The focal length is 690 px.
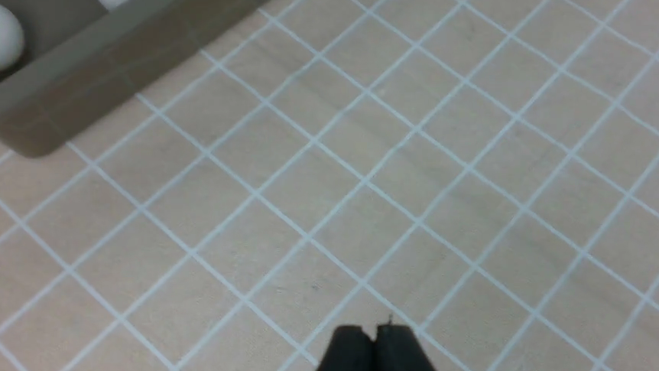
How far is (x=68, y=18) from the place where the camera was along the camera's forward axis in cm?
44.8

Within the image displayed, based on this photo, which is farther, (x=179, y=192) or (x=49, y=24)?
(x=49, y=24)

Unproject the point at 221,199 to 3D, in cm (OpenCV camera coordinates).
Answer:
(-6.1, 0.8, 38.9)

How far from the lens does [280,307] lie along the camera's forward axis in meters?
0.359

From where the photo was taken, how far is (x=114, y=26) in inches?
12.84

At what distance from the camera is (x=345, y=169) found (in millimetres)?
402

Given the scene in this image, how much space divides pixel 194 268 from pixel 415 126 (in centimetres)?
15.6

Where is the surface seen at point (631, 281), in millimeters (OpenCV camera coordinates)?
(166, 52, 372)

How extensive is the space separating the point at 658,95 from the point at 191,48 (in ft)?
0.968

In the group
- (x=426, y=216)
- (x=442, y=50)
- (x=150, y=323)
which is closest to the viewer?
(x=150, y=323)

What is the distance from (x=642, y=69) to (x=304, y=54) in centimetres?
22.1

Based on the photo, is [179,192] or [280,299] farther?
[179,192]

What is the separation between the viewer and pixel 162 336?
0.350 metres

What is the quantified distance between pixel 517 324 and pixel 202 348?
164 mm

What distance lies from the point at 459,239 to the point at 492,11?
177 millimetres

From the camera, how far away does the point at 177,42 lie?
39.6 centimetres

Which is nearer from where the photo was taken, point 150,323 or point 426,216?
point 150,323

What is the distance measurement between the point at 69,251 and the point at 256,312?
0.344 feet

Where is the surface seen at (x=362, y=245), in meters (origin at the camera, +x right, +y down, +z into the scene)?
(0.018, 0.033, 0.378)

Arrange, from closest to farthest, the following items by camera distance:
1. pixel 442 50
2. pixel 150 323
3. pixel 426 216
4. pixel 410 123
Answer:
pixel 150 323 < pixel 426 216 < pixel 410 123 < pixel 442 50

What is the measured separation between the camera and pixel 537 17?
0.468 metres

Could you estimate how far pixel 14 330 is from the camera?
349 millimetres

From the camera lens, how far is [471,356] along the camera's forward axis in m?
0.349
